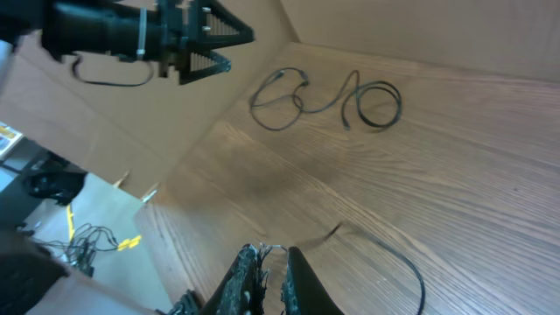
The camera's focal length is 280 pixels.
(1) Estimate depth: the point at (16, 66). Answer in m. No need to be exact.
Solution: 0.62 metres
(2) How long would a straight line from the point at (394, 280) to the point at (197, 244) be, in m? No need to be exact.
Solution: 0.46 metres
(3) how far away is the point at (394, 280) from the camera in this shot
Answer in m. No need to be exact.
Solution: 0.46 metres
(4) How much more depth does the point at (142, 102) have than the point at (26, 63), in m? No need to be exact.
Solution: 0.18 metres
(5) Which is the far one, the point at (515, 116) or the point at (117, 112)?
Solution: the point at (117, 112)
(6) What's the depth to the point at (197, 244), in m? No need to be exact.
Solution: 0.71 metres
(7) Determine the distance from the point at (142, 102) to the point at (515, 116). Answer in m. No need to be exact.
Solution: 0.87 metres
